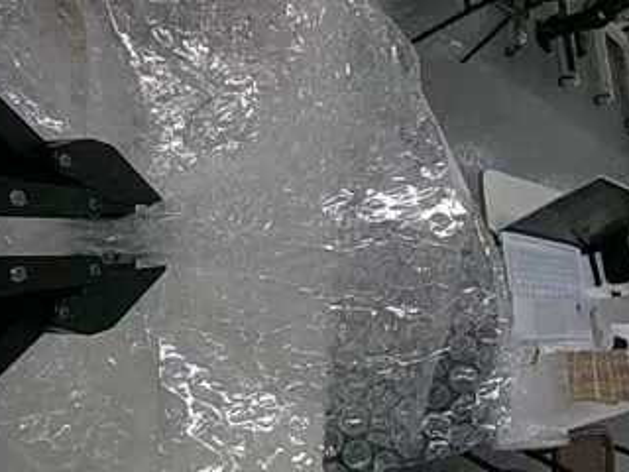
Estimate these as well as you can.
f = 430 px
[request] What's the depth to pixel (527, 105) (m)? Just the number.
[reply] 2.62
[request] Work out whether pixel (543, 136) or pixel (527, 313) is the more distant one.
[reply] pixel (543, 136)
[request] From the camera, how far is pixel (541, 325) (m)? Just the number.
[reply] 0.94
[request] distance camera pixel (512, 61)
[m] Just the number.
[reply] 2.60
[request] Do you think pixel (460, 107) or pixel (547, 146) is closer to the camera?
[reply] pixel (460, 107)
